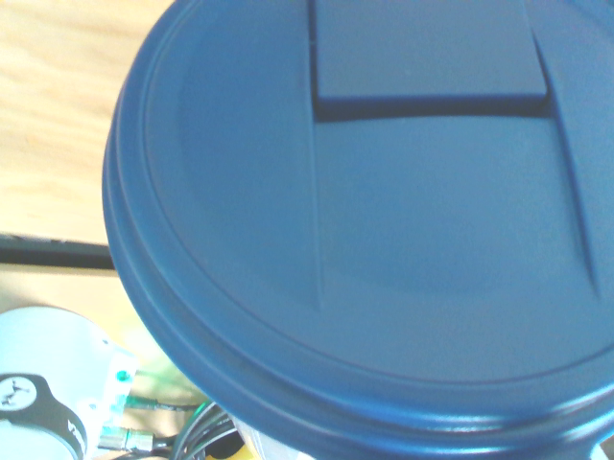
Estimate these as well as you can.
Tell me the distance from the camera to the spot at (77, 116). 37.1 cm
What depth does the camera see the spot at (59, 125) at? 37.1 cm
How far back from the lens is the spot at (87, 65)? 35.7 cm
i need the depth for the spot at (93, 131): 37.7 cm
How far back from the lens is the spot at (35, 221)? 40.1 cm
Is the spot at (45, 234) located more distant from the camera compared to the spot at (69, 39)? yes
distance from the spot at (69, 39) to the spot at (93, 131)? 5.8 cm
